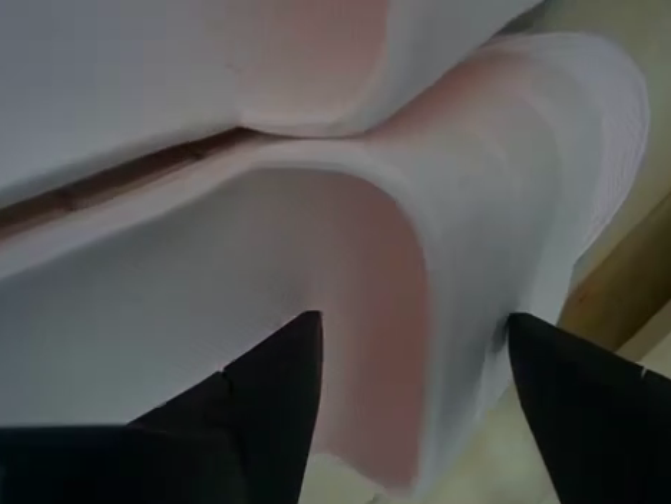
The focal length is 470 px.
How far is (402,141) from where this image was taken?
7.2 cm

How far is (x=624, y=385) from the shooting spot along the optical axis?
65 mm

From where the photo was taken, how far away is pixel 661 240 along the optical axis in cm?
23.0

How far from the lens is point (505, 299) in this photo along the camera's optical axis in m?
0.097

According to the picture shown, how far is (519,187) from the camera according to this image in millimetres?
83

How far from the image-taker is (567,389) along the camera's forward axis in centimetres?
7.7

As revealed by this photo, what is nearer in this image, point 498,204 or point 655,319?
point 498,204

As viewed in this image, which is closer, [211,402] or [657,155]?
[211,402]

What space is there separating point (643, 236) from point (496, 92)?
18.9 cm

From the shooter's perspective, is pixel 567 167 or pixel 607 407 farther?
pixel 567 167

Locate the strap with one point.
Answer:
[346,283]

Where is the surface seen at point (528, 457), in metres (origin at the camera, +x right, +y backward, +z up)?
(0.129, -0.297, -0.137)

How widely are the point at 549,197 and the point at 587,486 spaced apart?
0.054 meters

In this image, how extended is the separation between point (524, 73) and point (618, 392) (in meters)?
0.069

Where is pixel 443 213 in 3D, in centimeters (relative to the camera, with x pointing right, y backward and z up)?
(1.7, -7.0, 0.6)

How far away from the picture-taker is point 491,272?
8.6cm

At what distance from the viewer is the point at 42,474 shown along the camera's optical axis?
3.8 centimetres

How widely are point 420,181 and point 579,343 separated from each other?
46 millimetres
